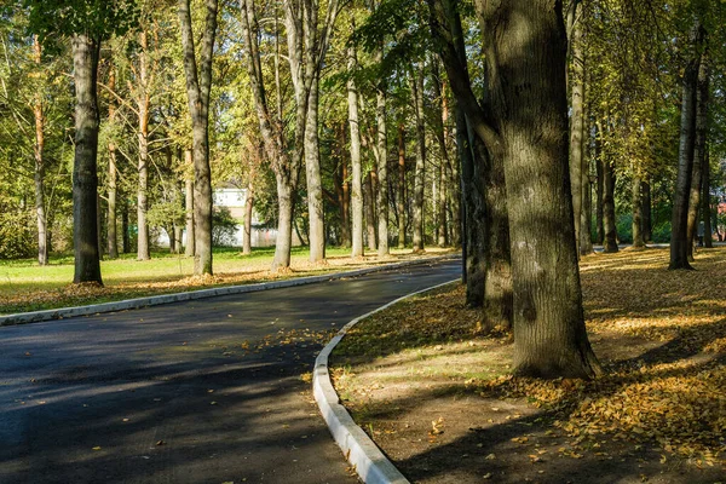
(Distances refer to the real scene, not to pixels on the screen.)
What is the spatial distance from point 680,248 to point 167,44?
26.5 m

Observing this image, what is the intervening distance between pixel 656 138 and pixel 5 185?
34.6 metres

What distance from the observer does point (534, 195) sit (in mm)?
6906

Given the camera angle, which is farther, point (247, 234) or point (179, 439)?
point (247, 234)

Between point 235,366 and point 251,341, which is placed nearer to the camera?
point 235,366

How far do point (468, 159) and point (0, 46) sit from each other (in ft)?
77.9

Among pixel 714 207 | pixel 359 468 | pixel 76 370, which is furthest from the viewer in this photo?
pixel 714 207

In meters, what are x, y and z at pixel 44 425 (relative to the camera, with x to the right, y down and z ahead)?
(-2.73, 1.57, 6.17)

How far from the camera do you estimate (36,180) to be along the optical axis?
32.7 meters

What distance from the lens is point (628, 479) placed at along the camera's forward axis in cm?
449

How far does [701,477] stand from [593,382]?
92.9 inches

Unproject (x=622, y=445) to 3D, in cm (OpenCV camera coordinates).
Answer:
(186, 146, 518)

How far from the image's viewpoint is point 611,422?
5.70 metres

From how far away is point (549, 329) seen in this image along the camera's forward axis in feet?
22.7

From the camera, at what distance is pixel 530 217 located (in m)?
6.93

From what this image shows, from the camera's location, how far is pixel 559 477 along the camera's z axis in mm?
4594

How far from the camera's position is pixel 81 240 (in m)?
18.0

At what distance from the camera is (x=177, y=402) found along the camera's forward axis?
7105 millimetres

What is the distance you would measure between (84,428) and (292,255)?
34.1 metres

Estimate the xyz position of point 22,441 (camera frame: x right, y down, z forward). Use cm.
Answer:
(-268, 157, 568)

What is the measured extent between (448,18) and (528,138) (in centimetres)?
478

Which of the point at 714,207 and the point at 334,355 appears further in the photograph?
the point at 714,207

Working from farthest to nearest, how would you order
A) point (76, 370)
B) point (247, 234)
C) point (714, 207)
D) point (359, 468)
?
point (714, 207)
point (247, 234)
point (76, 370)
point (359, 468)
